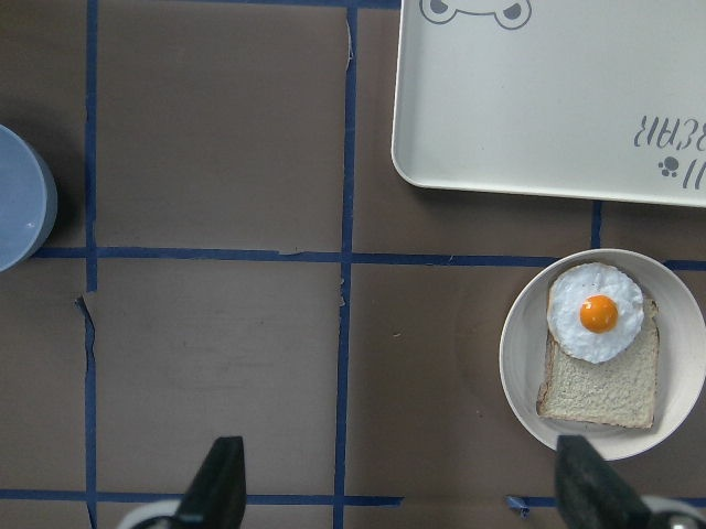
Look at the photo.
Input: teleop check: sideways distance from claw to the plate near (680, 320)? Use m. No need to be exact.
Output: 0.29 to the right
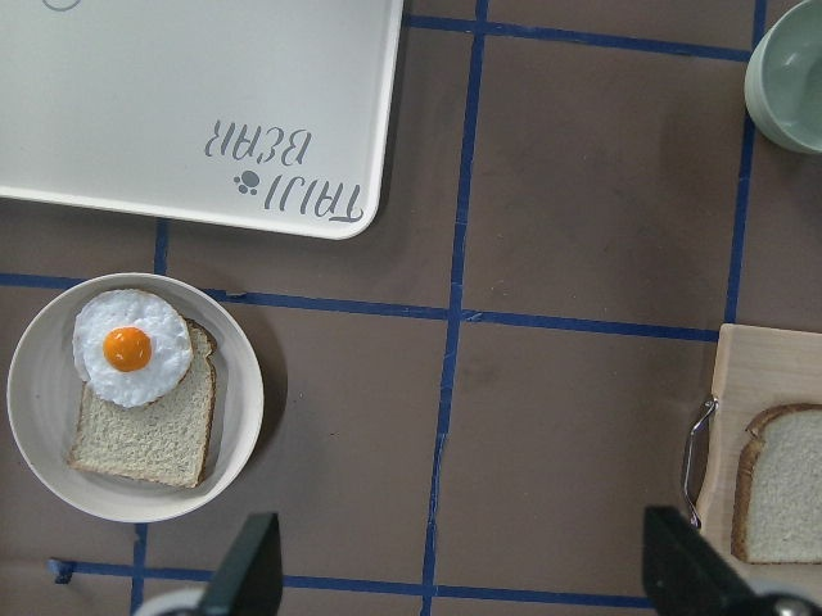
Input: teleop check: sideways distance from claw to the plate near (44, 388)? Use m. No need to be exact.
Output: 0.31 to the left
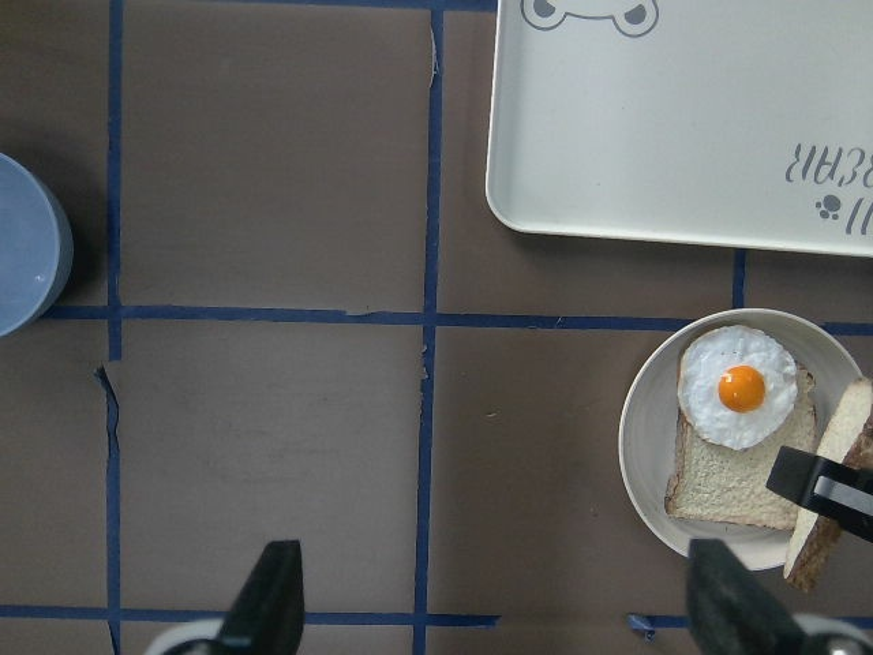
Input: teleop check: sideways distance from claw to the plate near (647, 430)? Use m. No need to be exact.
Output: 0.14 to the right
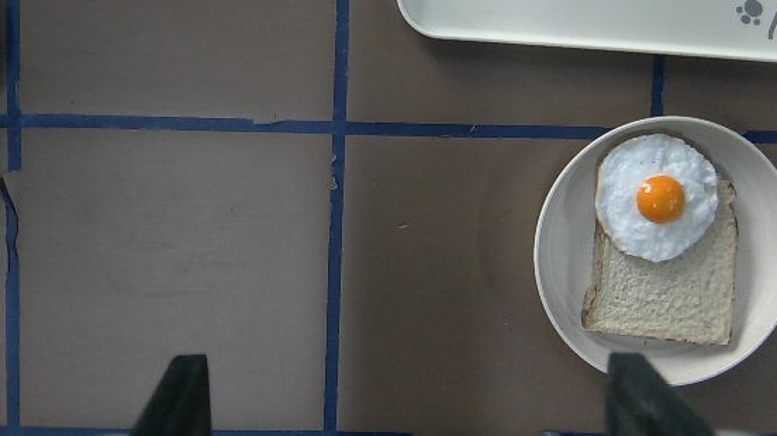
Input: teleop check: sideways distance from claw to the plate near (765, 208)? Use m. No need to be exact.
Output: 0.29 to the right
